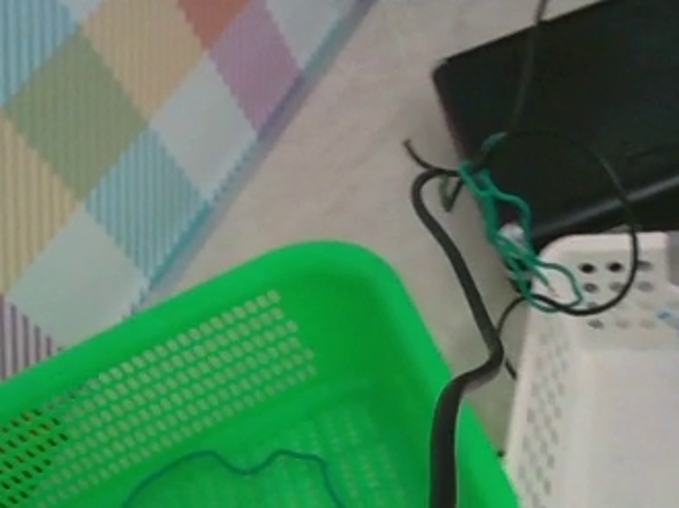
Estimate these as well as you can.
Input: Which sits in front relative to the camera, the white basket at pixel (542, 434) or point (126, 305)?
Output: white basket at pixel (542, 434)
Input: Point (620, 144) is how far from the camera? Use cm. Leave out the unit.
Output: 48.4
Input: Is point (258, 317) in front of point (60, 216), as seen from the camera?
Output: Yes
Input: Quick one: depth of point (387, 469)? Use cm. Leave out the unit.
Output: 46.1
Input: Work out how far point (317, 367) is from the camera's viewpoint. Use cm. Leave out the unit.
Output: 50.7
